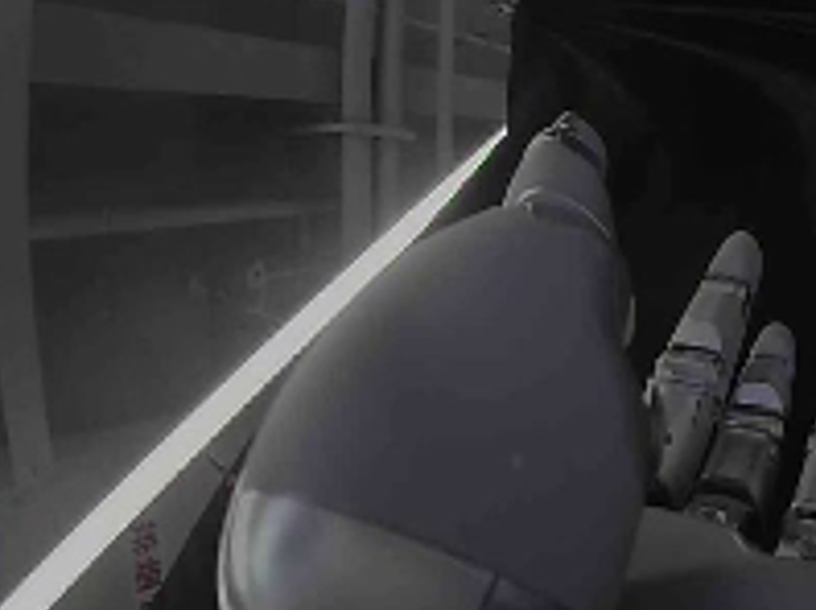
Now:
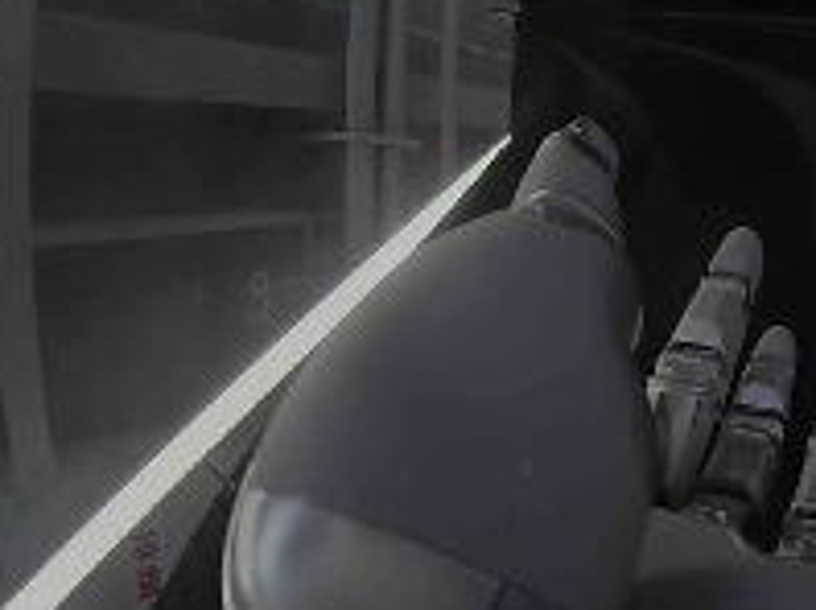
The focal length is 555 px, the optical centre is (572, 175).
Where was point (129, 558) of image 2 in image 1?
[129, 550]
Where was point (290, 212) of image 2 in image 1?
[287, 204]
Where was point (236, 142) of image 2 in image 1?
[234, 134]
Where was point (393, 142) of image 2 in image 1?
[390, 133]
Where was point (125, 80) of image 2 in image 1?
[122, 73]
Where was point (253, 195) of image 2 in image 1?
[250, 187]
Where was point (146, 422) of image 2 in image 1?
[144, 414]
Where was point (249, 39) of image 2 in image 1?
[246, 31]
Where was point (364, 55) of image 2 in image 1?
[361, 47]
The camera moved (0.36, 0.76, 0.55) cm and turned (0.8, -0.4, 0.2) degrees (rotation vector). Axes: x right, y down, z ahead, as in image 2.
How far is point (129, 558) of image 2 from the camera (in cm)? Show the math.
Same point in image 1: (129, 550)
Lens distortion: too large to triangulate
Estimated depth ≈ 154.9 cm
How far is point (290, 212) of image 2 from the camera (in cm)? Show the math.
Same point in image 1: (287, 204)
Lens distortion: too large to triangulate
Estimated depth ≈ 225.5 cm
